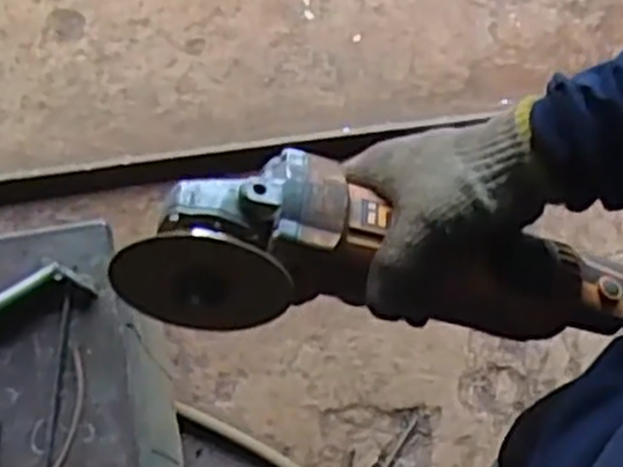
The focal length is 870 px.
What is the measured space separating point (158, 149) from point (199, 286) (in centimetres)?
97.7

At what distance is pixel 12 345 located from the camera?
0.739m

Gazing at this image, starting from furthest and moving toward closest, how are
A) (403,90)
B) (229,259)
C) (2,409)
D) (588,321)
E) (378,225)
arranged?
(403,90) → (2,409) → (588,321) → (378,225) → (229,259)

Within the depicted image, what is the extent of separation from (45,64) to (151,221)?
34.3 cm

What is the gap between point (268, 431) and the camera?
1.229 metres

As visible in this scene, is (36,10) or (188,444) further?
(36,10)

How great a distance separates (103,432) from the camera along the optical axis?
2.342 ft

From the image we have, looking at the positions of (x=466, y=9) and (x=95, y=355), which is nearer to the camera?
(x=95, y=355)

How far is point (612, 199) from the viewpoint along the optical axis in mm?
461

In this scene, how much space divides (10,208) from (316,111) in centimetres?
48.7

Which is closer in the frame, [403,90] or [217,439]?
[217,439]

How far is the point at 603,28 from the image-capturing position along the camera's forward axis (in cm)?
147.5

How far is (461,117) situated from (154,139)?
0.487 meters

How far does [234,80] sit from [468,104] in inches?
14.97

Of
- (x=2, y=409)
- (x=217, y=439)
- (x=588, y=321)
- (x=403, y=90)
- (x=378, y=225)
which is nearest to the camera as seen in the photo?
(x=378, y=225)

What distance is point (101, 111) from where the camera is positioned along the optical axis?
1.410 m

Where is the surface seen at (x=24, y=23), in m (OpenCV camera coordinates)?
(-0.484, -0.354, 1.491)

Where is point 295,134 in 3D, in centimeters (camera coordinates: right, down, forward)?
(-2.5, -15.3, 135.3)

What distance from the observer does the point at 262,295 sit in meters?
0.451

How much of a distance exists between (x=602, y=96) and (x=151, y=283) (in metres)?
0.244

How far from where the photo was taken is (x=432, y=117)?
4.456ft

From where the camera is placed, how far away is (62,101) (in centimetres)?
142.1

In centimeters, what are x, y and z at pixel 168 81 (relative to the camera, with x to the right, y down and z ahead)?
(-23.3, -24.7, 142.9)
